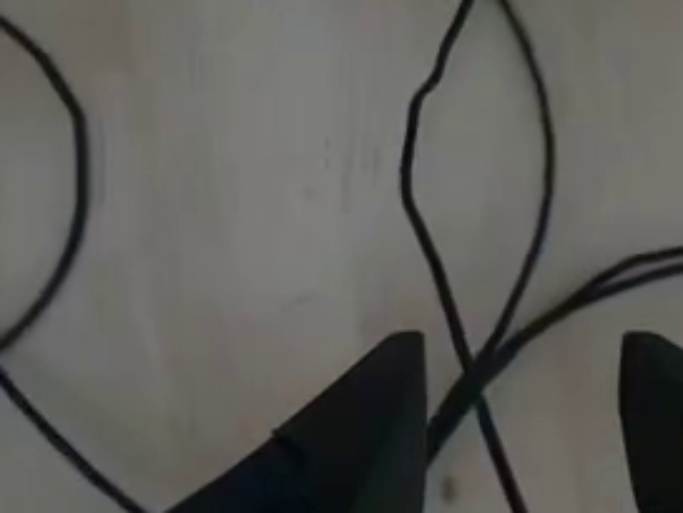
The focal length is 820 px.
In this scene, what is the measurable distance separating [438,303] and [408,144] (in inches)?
1.42

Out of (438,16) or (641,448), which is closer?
(641,448)

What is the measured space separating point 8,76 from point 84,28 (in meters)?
0.020

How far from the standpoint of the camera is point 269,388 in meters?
0.183

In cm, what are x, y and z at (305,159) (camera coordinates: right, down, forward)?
(-0.8, -2.2, 18.5)

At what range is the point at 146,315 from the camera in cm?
18.7

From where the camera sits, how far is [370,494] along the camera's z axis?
6.8cm

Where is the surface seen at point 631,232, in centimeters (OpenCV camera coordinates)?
(6.5, -0.5, 17.7)

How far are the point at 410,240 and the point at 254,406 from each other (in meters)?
0.050

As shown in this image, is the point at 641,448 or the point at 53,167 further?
the point at 53,167

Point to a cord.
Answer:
(478,149)

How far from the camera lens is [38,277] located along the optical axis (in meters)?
0.190

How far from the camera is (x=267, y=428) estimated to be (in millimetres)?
183

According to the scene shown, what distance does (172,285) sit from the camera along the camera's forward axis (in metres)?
0.186

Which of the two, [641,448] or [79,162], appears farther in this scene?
[79,162]

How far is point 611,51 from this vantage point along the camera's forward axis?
0.179 metres

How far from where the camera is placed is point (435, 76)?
182mm

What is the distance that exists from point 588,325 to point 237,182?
0.085m
